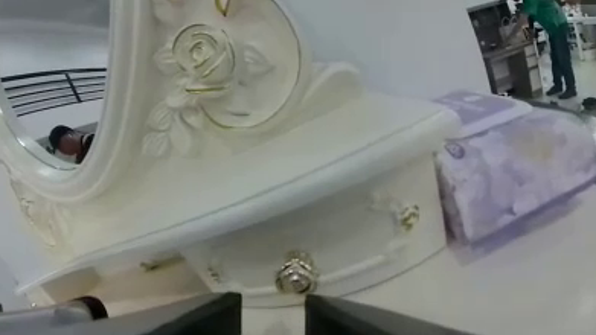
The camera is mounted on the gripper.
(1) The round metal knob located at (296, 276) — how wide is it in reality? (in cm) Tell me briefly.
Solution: The round metal knob located at (296, 276): about 2.3 cm.
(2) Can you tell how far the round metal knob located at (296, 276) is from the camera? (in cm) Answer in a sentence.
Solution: The camera is 12.5 cm from the round metal knob located at (296, 276).
